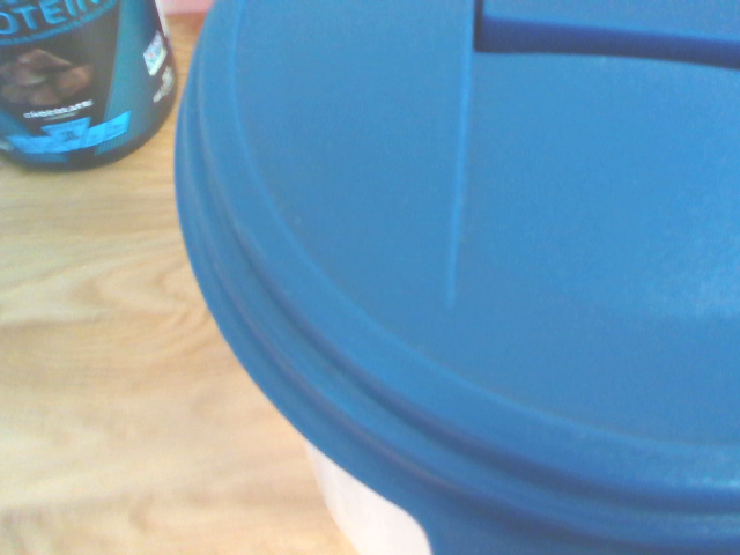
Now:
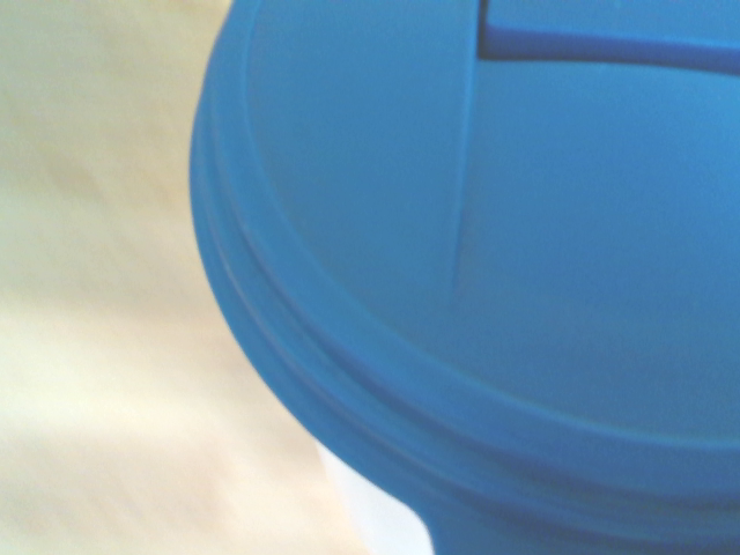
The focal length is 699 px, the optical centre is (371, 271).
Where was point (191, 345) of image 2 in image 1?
out of view
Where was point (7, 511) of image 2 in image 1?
out of view
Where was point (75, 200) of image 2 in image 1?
out of view
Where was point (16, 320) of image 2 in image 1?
out of view
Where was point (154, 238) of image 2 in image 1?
out of view
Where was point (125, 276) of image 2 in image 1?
out of view
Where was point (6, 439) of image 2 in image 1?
out of view
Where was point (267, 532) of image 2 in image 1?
out of view
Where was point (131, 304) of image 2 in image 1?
out of view
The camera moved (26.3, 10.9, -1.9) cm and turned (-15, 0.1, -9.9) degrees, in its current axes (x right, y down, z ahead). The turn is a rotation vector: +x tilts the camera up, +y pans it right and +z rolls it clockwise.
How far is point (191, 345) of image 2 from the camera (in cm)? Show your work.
In image 1: out of view, so can't triangulate
Estimated depth: about 34.7 cm
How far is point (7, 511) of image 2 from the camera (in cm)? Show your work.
In image 1: out of view, so can't triangulate
Estimated depth: about 32.0 cm
